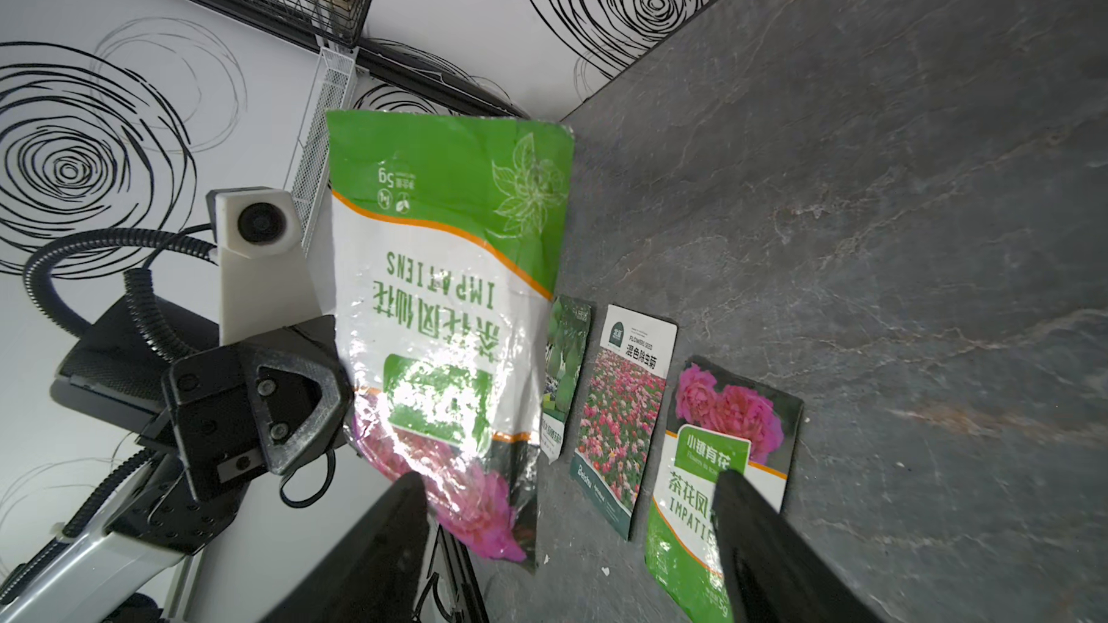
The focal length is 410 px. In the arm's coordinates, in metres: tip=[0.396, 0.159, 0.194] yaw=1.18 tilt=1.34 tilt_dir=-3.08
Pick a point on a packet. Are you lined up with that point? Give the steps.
Packet: at (441, 302)
Where the gripper would land if it went straight down: (970, 522)
Gap right in the picture ≈ -0.036 m
Gap up in the picture ≈ 0.053 m
Picture right, in the arm's axes = (cos(yaw), sin(yaw)) = (cos(1.18), sin(1.18)) = (0.381, 0.925)
Picture up, in the arm's axes = (-sin(yaw), cos(yaw)) = (-0.925, 0.381)
Move = gap right × picture right + gap up × picture up = -0.036 × (0.381, 0.925) + 0.053 × (-0.925, 0.381) = (-0.063, -0.013) m
New position = tip + move = (0.396, 0.159) + (-0.063, -0.013) = (0.333, 0.146) m
Distance to move = √((-0.063)² + (-0.013)²) = 0.064 m
Lined up (within 0.02 m)? 0.064 ≥ 0.02, so no
